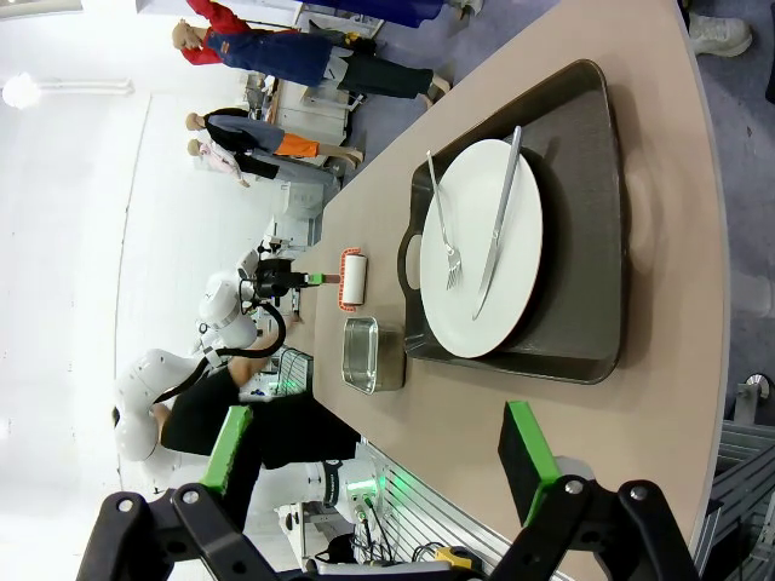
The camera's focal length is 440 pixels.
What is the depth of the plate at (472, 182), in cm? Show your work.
Actual size: about 25.4 cm
Edges: (467, 357), (494, 141)
Size in the image = sqrt((494 - 467)^2 + (357 - 141)^2) = 218 px
Distance from the camera = focal length * actual size / size in the image = 440 * 25.4 / 218 = 51.3 cm
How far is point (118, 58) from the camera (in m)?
4.119
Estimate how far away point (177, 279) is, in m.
5.106
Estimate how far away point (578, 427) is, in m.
0.363
